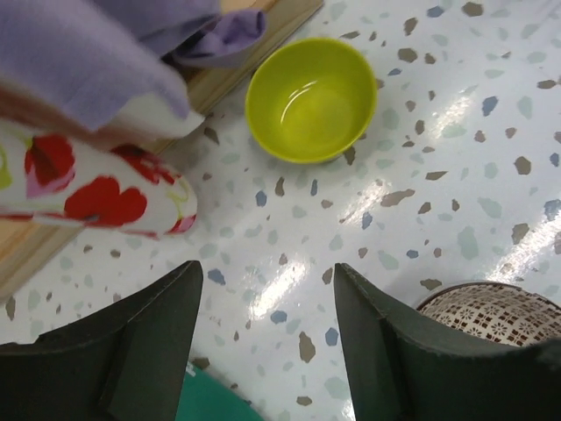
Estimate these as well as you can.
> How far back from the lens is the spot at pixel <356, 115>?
The camera is 31.1 cm from the spot at pixel <356, 115>.
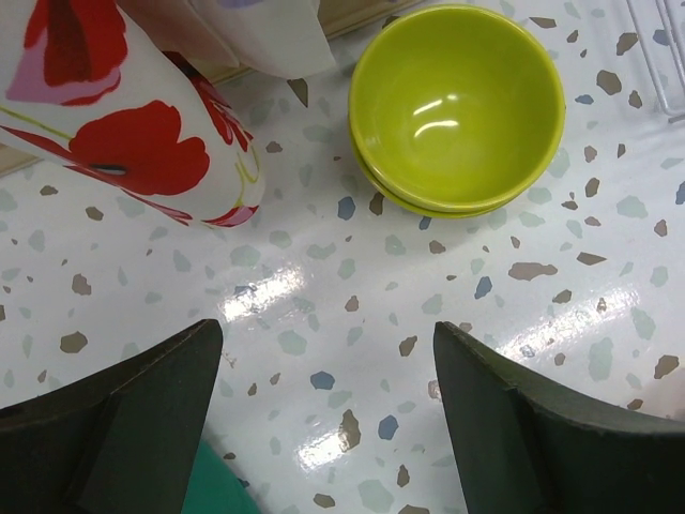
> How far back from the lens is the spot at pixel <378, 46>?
The camera is 21.7 cm from the spot at pixel <378, 46>.
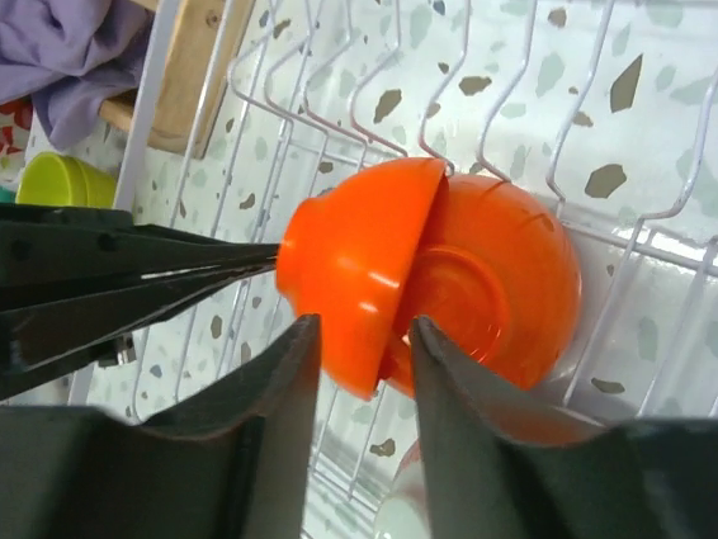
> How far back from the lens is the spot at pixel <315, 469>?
The camera is 33.4 cm from the spot at pixel <315, 469>.
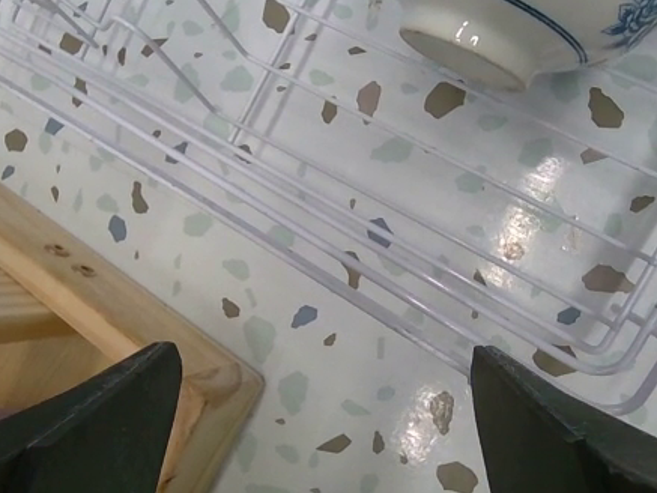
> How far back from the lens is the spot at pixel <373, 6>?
The camera is 29.2 cm from the spot at pixel <373, 6>.
